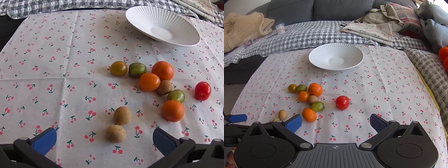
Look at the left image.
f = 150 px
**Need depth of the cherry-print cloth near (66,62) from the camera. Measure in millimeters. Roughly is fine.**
302

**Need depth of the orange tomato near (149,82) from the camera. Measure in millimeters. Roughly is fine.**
250

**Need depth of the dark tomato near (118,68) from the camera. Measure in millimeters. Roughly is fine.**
274

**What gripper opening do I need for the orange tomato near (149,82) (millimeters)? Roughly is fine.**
37

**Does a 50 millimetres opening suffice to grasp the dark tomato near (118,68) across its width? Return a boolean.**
True

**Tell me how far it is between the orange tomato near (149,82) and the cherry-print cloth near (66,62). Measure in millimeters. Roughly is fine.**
169

